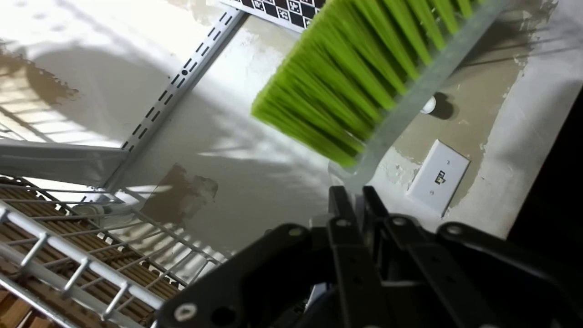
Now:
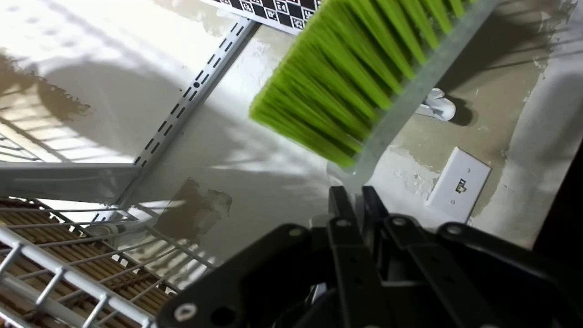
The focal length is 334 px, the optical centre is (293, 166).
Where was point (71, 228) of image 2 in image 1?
[57, 207]
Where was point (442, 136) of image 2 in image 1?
[424, 129]
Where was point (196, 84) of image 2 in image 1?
[184, 71]
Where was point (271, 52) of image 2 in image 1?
[259, 42]
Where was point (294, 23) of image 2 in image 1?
[280, 13]
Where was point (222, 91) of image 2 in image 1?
[210, 79]
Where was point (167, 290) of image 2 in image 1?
[151, 268]
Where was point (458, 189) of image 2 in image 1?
[437, 180]
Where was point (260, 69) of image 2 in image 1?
[248, 59]
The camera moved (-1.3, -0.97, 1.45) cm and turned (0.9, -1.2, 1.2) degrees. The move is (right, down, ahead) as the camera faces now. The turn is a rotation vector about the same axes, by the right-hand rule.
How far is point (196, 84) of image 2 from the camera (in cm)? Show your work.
Match in image 1: (184, 71)
Lens distortion: small
With the camera's turn undone = (184, 71) rotated by (-0.9, 1.2, -1.2) degrees = (190, 79)
Parallax in x = 190 − 196 = -6 px, too small to triangulate
Depth by eye ≈ 52.3 cm
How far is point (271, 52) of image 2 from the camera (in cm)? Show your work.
Match in image 1: (259, 42)
Lens distortion: small
With the camera's turn undone = (259, 42) rotated by (-0.9, 1.2, -1.2) degrees = (264, 49)
Parallax in x = 264 − 271 = -7 px, too small to triangulate
Depth by eye ≈ 55.3 cm
